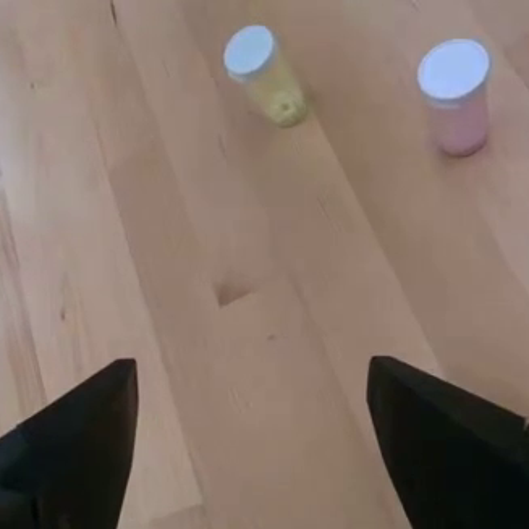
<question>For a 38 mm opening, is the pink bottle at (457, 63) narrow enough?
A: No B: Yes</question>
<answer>B: Yes</answer>
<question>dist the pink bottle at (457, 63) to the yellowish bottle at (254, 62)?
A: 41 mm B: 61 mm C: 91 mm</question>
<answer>C: 91 mm</answer>
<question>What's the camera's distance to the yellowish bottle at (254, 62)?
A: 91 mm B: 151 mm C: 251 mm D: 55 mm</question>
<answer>C: 251 mm</answer>
